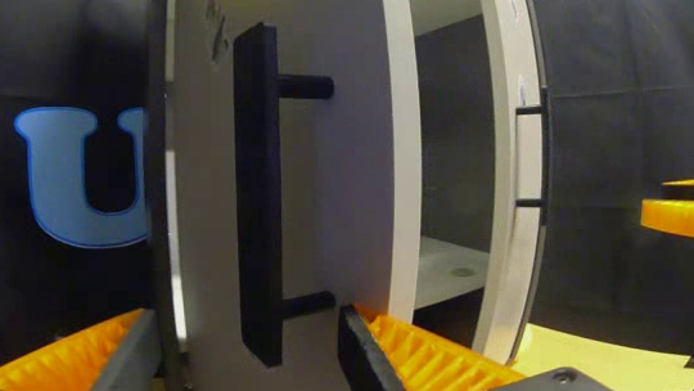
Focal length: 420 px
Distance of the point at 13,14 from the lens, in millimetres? 504
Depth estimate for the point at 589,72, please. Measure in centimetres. 107.4
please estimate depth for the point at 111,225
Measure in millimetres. 718
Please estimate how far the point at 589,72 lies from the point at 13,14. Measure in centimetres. 150.4
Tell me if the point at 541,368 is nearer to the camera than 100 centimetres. Yep
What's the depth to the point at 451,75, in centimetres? 70.2
